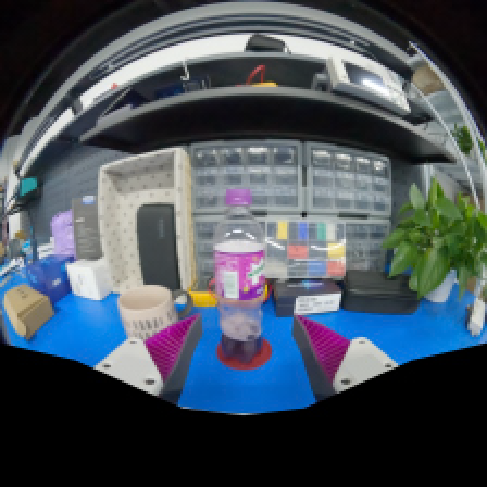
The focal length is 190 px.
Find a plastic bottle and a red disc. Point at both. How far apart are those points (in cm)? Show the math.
Plastic bottle: at (240, 246), depth ~ 19.5 cm
Red disc: at (264, 353), depth ~ 25.8 cm
Offset across the image ~ 17.0 cm
Depth offset = 25.8 - 19.5 = 6.3 cm
Distance = sqrt(offset across the image**2 + depth offset**2) = sqrt(17.0**2 + 6.3**2) = 18.1 cm
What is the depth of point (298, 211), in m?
0.443
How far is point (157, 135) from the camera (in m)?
0.476
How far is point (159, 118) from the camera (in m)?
0.339
